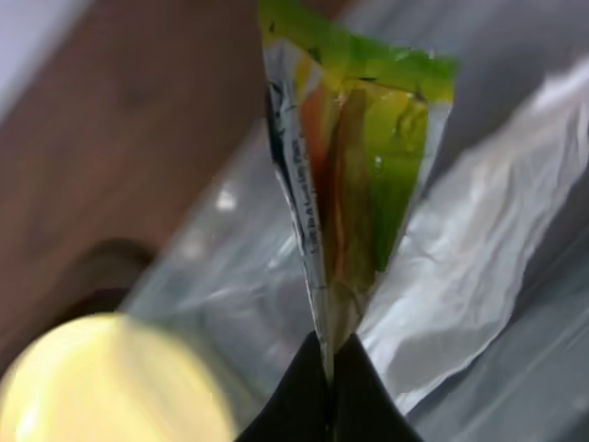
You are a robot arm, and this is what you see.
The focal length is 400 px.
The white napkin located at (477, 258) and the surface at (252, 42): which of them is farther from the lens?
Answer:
The surface at (252, 42).
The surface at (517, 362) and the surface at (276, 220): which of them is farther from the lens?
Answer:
The surface at (276, 220).
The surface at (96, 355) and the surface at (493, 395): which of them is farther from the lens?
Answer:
The surface at (96, 355).
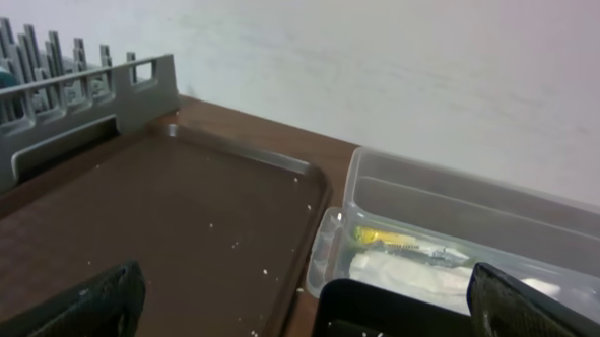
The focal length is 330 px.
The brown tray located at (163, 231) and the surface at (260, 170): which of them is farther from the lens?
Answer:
The surface at (260, 170).
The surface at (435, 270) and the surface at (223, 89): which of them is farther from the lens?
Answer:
The surface at (223, 89).
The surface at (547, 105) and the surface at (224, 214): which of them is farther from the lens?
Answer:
The surface at (547, 105).
